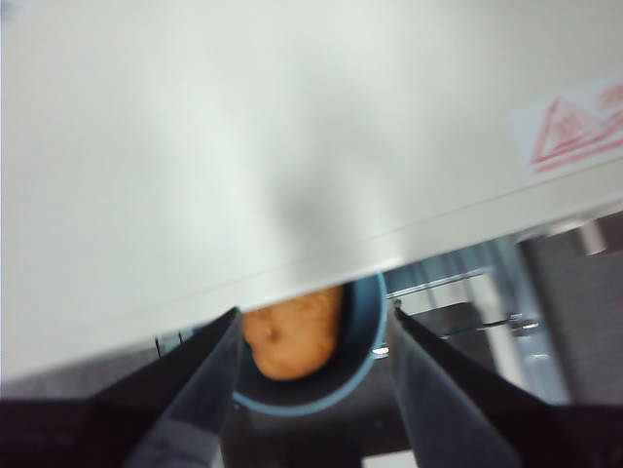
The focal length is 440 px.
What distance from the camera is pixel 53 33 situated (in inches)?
8.28

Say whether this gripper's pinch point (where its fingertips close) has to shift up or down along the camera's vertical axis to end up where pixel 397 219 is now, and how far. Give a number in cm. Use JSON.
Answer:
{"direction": "up", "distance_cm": 3.1}

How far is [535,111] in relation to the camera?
5.64 inches

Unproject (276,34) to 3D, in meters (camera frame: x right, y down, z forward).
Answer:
(-0.017, -0.078, 0.173)

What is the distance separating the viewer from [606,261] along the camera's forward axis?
315 millimetres

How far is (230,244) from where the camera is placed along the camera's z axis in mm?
180

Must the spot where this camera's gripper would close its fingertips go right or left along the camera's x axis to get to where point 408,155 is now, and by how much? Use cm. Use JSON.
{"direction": "right", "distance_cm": 3.2}

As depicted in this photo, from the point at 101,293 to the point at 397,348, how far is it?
145 millimetres

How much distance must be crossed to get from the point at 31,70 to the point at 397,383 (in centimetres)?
22.3

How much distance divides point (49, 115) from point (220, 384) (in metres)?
0.17

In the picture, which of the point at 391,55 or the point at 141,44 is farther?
the point at 141,44

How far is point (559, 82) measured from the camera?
0.14 metres

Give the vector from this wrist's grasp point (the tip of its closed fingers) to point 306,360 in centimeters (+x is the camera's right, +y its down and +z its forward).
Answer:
(-0.7, 4.7, 11.6)

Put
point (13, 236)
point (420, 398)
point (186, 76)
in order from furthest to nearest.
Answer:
point (13, 236)
point (186, 76)
point (420, 398)

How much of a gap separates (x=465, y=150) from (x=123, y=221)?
0.482 feet

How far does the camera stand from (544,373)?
32.3 centimetres

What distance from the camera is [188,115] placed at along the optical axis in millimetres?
186

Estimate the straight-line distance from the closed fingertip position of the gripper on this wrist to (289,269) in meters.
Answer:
0.04

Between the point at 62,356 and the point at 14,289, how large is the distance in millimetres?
43

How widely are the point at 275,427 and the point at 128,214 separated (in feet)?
0.86

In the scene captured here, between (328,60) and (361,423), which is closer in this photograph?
(328,60)

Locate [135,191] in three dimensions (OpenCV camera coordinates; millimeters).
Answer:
(-81, -18, 194)

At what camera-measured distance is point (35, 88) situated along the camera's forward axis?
8.41 inches

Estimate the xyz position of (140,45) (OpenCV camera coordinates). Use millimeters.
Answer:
(-78, -82, 194)

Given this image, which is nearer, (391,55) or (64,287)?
(391,55)

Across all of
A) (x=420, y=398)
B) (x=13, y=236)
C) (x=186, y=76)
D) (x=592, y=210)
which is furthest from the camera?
(x=13, y=236)

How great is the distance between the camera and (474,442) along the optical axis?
0.260 ft
